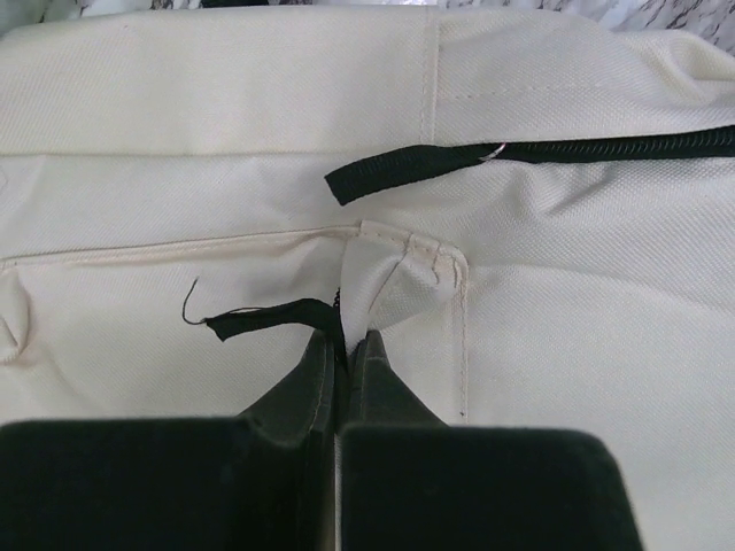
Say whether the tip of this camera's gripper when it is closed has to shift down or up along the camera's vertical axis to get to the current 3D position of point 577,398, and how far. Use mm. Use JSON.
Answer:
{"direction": "down", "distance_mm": 25}

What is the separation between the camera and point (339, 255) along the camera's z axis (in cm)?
15.1

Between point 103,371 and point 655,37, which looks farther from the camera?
point 103,371

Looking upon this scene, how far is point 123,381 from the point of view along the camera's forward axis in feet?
0.558

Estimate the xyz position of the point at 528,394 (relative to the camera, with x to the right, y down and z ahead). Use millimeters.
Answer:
(59, 42, 166)

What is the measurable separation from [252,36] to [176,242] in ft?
0.235

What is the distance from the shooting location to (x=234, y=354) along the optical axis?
16.5cm

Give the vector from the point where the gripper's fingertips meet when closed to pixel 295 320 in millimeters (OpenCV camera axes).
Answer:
(-19, -5, 2)

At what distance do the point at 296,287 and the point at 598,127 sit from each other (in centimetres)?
10.5

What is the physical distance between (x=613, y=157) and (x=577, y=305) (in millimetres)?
49

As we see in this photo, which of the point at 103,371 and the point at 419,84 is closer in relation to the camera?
the point at 419,84

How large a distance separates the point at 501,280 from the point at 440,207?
3.2 centimetres

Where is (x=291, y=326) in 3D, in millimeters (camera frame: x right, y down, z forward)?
(-28, 16, 161)

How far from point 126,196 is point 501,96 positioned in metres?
0.126

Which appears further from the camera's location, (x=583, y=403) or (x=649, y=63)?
(x=583, y=403)

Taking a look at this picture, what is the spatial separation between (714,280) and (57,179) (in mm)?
222

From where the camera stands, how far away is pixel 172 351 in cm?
16.6

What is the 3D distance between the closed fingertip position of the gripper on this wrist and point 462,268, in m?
0.044

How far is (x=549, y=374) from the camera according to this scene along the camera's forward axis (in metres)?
0.162

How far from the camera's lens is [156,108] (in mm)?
145

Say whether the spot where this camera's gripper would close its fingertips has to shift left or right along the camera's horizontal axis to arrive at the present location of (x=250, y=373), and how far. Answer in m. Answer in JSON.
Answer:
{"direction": "left", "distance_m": 0.038}

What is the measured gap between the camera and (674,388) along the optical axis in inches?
6.32

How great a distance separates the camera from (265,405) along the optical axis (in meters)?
0.083

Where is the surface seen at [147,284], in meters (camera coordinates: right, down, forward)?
(-0.079, 0.001, 0.159)

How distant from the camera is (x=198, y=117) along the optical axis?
0.145 metres
